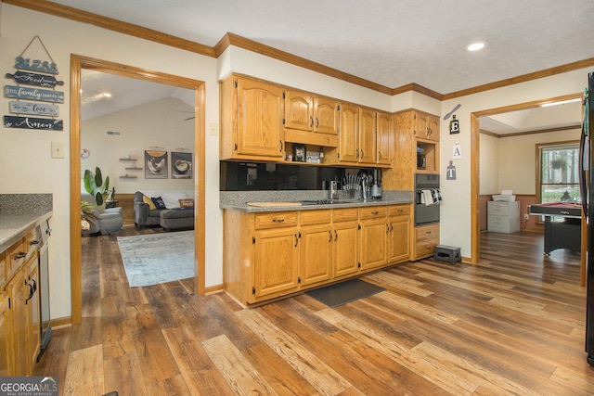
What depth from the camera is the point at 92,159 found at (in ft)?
24.6

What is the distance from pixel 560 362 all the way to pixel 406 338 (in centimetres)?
88

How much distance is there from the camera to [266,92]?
2.97 m

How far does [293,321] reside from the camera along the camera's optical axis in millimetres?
2395

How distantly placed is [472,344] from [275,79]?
277 centimetres

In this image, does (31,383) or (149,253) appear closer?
(31,383)

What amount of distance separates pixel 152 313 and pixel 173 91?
693cm

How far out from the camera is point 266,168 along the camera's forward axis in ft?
11.1

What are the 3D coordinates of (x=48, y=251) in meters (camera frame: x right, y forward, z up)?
(-1.85, 2.25, -0.40)

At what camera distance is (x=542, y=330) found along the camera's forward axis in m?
2.23

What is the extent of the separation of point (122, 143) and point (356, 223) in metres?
7.02

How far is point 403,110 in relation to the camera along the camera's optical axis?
4164mm

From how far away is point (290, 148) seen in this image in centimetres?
350

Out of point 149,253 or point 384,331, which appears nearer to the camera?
point 384,331

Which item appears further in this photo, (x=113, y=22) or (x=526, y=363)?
(x=113, y=22)

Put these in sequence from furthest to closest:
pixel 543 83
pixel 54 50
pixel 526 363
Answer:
pixel 543 83 > pixel 54 50 > pixel 526 363

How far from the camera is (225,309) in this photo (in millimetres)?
2621

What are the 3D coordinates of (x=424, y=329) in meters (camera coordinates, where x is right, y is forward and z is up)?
(0.95, 2.24, -0.98)

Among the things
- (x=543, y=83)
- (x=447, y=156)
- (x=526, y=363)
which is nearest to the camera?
(x=526, y=363)

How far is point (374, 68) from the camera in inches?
136

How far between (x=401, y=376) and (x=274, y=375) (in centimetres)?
72

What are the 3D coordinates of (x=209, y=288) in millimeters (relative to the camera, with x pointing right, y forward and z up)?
(-868, 2986, -901)

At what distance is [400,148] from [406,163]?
242 mm
